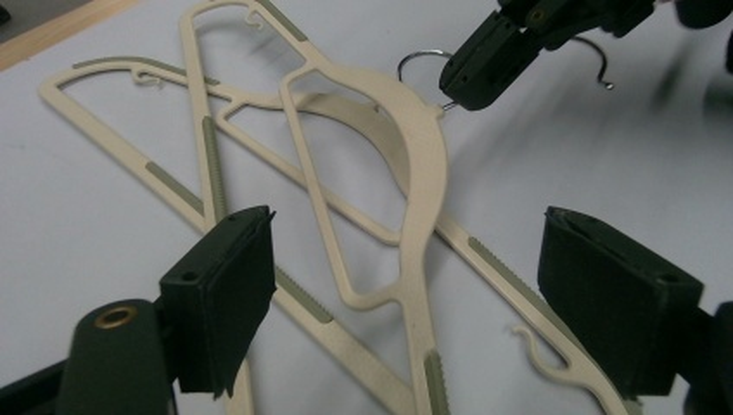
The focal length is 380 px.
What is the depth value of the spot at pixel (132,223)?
20.3 centimetres
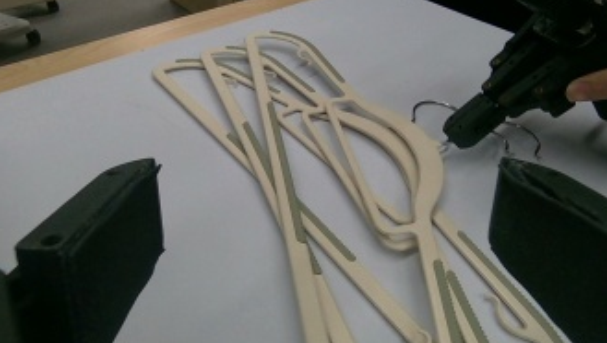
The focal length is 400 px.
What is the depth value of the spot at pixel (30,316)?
6.2 centimetres
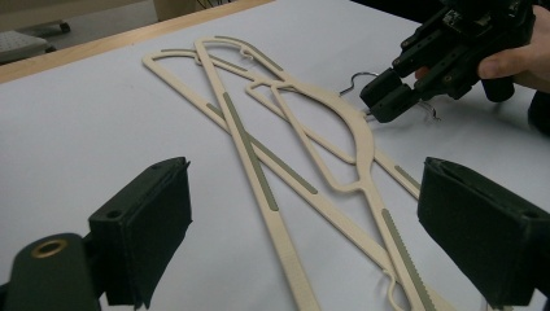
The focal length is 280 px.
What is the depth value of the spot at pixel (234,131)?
26.3 centimetres
